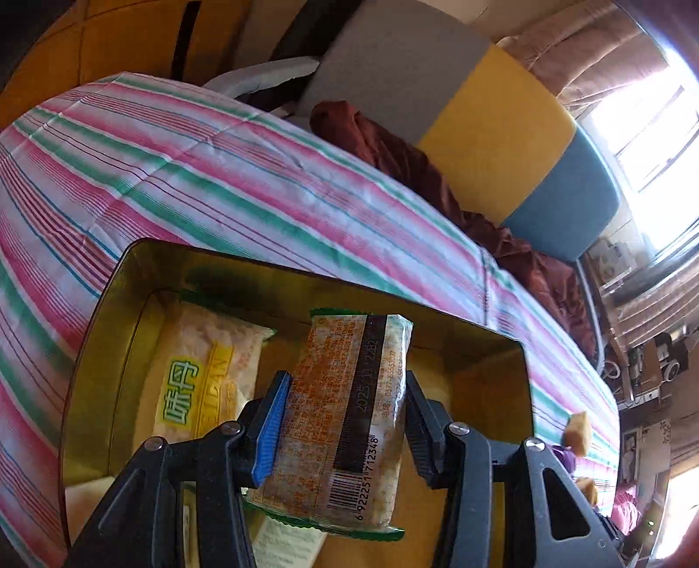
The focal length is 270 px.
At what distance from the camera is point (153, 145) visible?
183 millimetres

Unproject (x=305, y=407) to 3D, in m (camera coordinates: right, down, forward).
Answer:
(-0.014, 0.039, 0.096)

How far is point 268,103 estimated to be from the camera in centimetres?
59.5

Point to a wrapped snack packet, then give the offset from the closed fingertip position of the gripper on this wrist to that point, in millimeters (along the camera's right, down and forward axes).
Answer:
(349, 414), offset (2, 5, -39)

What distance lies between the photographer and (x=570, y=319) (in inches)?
21.30

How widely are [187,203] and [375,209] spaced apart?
174 millimetres

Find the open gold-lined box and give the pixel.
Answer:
(104, 331)

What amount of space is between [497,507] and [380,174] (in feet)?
1.20

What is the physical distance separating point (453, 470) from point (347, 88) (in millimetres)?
840

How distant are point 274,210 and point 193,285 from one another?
101 mm

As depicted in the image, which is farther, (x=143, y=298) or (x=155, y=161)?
(x=155, y=161)

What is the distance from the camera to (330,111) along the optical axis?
0.985 ft

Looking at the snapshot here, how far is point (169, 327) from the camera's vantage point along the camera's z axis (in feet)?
0.42

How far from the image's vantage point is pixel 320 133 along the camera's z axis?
309 millimetres

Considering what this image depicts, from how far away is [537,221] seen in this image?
0.69 metres

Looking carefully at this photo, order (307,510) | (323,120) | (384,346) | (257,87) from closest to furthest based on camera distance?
(307,510), (384,346), (323,120), (257,87)

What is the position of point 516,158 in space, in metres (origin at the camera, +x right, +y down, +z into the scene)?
(0.513, -0.434, 0.589)

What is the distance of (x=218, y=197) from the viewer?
0.19m

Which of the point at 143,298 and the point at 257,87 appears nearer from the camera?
the point at 143,298
